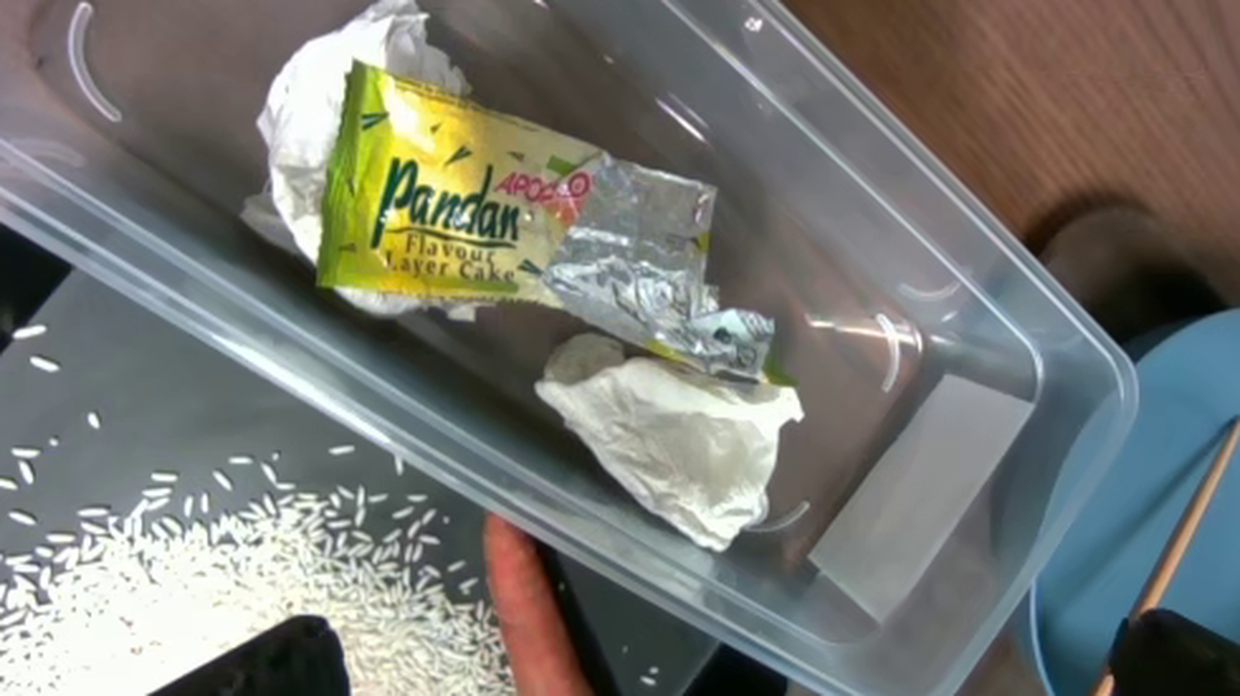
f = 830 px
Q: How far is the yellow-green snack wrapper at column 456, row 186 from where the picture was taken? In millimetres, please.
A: 223 mm
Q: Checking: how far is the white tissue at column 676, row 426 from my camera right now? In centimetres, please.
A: 26.2 cm
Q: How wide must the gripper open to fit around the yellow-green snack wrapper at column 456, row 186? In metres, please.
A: 0.066 m
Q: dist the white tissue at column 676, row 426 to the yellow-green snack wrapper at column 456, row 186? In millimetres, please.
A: 98 mm
